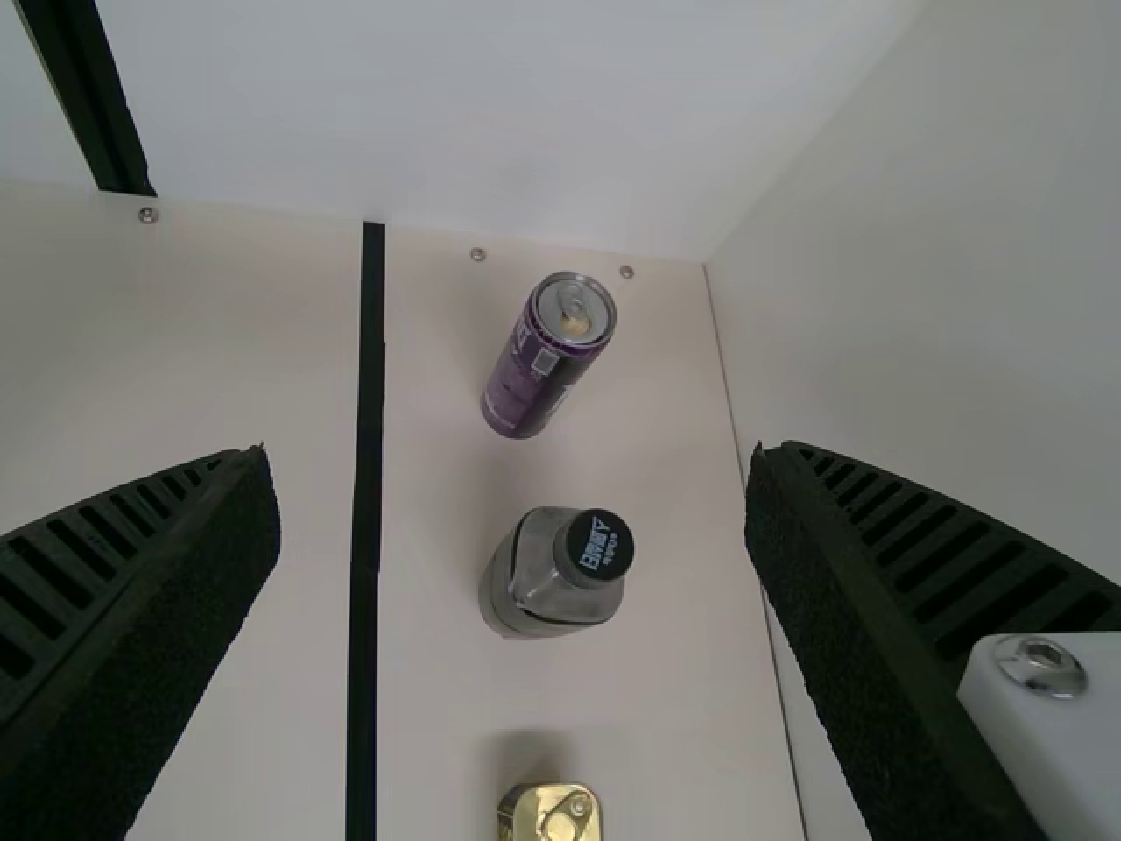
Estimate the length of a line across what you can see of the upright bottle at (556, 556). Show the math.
Actual span ≈ 7.4 cm
Opposite edges: (556, 507), (556, 635)
Span in pixels = 635 − 507 = 128 px
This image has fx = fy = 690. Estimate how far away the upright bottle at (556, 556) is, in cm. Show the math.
Distance from the camera = focal length × actual span / span in pixels = 690 × 7.4 / 128 = 39.9 cm
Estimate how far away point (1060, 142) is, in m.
0.35
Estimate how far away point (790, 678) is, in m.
0.53
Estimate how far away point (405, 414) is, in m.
0.53
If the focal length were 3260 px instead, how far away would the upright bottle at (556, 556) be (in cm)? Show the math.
Distance from the camera = focal length × actual span / span in pixels = 3260 × 7.4 / 128 = 188.5 cm
